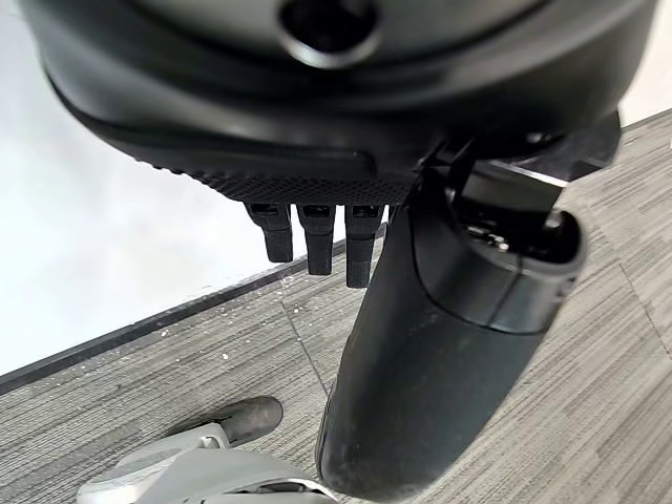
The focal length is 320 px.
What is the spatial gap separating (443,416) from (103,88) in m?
0.091

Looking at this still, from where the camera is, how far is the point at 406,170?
0.065 m

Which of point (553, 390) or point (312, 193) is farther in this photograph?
point (553, 390)

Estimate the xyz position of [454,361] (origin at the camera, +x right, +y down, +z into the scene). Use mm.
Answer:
(21, 20, 66)

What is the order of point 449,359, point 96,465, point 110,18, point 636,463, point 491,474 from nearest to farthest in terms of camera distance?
point 110,18 → point 449,359 → point 96,465 → point 491,474 → point 636,463

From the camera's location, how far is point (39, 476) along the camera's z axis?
1.541ft

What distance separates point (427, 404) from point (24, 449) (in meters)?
0.693

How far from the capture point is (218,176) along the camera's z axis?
72mm

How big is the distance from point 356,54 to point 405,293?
0.043m

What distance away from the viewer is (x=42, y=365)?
460 millimetres

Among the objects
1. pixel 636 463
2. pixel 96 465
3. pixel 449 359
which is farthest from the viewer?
pixel 636 463

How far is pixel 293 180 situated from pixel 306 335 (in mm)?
578

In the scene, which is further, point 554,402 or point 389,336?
point 554,402

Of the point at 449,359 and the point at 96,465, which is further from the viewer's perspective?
the point at 96,465

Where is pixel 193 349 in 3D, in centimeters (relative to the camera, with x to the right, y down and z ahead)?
(-27.6, 14.8, 56.3)

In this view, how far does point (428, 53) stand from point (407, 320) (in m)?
0.048

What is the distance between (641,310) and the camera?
96.3 cm

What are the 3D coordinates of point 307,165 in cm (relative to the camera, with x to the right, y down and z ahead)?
(-0.9, -2.0, 6.3)

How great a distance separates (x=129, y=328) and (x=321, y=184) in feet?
1.743

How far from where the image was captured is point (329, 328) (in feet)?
2.110

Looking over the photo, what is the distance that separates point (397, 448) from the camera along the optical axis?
0.267 feet

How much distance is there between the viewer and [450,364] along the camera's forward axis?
6.7cm

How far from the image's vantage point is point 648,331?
948 mm
